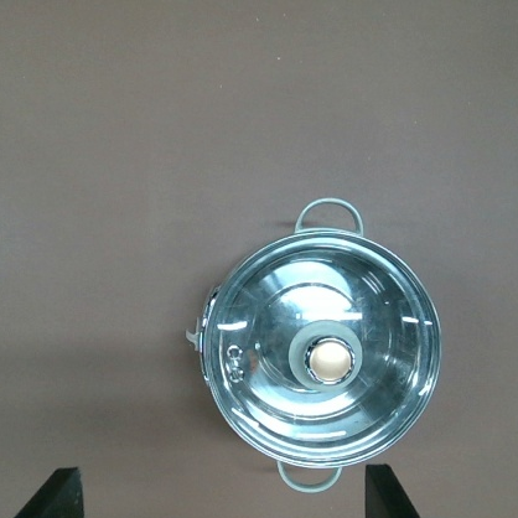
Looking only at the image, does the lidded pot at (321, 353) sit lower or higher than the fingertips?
Higher
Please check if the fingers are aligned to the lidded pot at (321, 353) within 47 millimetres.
Nope
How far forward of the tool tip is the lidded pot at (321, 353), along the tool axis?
264 millimetres
